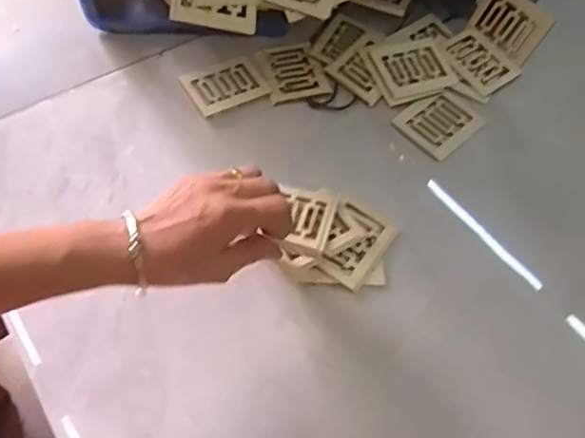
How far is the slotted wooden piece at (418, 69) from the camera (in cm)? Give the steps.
Endpoints: (378, 76), (445, 58)
Actual size: about 7.6 cm
Size in the image = sqrt((445 - 378)^2 + (76 - 58)^2) = 69 px
Focal length: about 560 px
Depth = focal length * actual size / size in the image = 560 * 7.6 / 69 = 61.7 cm
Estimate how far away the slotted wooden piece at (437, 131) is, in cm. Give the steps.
Endpoints: (413, 102), (462, 144)
Actual size: about 6.8 cm
Size in the image = sqrt((462 - 413)^2 + (144 - 102)^2) = 65 px
Depth = focal length * actual size / size in the image = 560 * 6.8 / 65 = 58.6 cm
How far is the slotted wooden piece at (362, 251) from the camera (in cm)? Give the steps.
Endpoints: (372, 211), (330, 277)
Actual size: about 7.0 cm
Size in the image = sqrt((372 - 330)^2 + (277 - 211)^2) = 78 px
Depth = focal length * actual size / size in the image = 560 * 7.0 / 78 = 50.3 cm
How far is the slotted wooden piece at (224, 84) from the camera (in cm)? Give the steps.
Endpoints: (188, 95), (258, 70)
Actual size: about 7.9 cm
Size in the image = sqrt((258 - 188)^2 + (95 - 70)^2) = 74 px
Depth = focal length * actual size / size in the image = 560 * 7.9 / 74 = 59.8 cm
